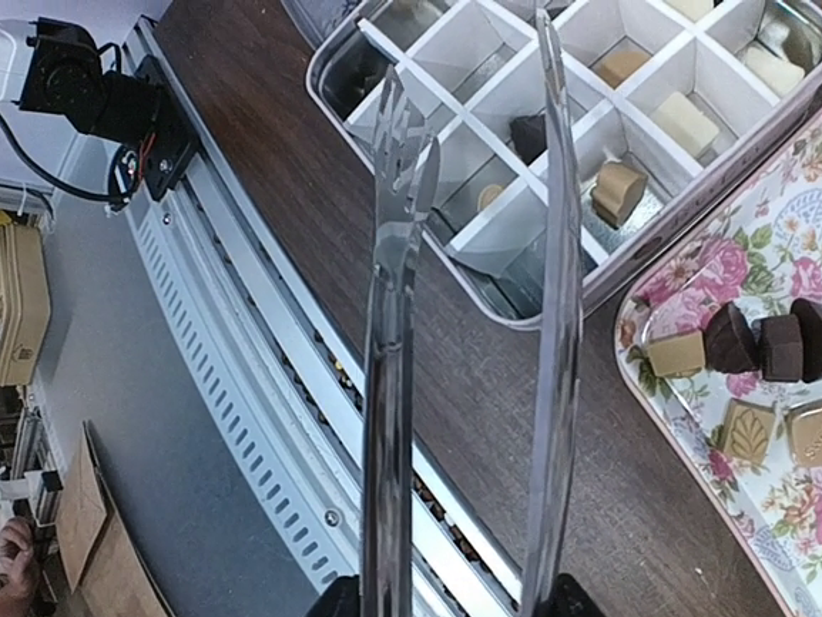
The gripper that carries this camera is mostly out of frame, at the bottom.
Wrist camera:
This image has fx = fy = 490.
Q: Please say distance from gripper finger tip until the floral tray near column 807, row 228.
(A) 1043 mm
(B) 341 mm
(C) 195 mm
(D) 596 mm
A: C
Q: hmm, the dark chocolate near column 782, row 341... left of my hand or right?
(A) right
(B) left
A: A
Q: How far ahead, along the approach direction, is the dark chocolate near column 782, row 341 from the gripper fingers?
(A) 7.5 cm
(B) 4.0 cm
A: A
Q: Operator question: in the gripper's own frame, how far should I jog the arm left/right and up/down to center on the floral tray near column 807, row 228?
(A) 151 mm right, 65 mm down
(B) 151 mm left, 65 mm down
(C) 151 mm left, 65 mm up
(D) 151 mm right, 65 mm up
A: D
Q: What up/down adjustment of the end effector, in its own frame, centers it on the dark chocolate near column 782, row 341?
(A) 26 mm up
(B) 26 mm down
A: A
